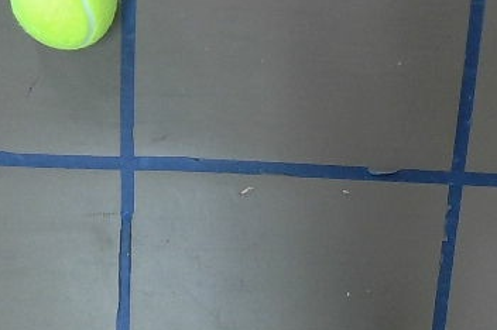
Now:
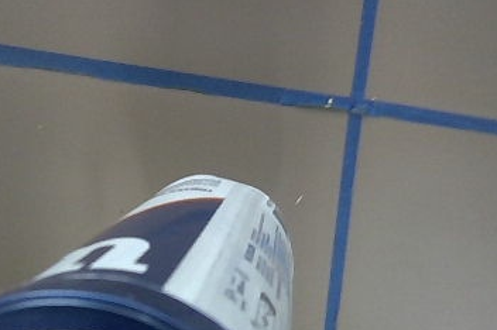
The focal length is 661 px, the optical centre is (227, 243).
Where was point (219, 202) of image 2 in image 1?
out of view
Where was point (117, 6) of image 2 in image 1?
out of view
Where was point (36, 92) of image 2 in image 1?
out of view
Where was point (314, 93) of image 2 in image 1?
out of view
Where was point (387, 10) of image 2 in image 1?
out of view
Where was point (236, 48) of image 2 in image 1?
out of view
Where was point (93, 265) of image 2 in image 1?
out of view
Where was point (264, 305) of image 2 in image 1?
out of view
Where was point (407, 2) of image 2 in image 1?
out of view
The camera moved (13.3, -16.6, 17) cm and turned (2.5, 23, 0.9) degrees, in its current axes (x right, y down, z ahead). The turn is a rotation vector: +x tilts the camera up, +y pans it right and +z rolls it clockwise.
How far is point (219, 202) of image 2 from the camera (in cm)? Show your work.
Match in image 1: out of view, so can't triangulate
Estimated depth ≈ 22.9 cm
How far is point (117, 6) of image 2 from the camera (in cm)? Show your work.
Match in image 1: out of view, so can't triangulate
Estimated depth ≈ 33.5 cm
